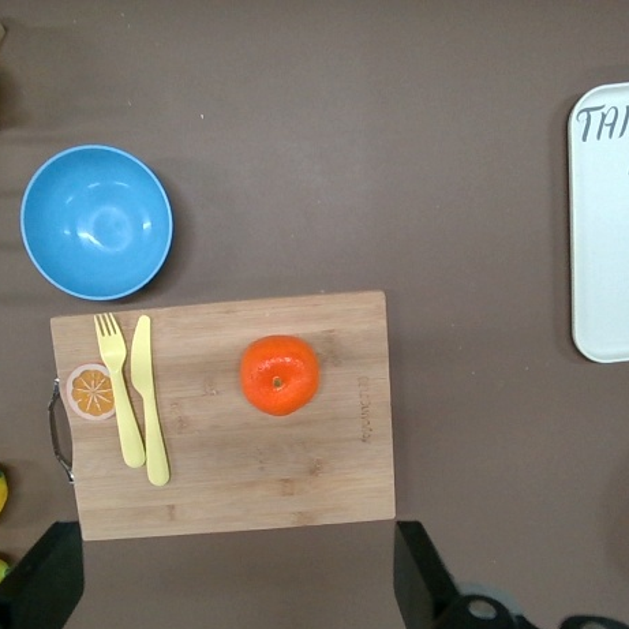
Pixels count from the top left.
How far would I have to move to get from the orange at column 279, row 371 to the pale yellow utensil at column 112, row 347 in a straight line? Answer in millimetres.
I get 171 mm.

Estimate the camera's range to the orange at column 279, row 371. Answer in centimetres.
Looks like 46.8 cm.

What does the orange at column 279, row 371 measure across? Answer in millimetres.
70 mm or so.

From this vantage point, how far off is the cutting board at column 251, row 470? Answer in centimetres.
Around 53.9 cm.

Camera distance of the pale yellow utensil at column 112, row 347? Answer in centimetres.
Maybe 51.7 cm.

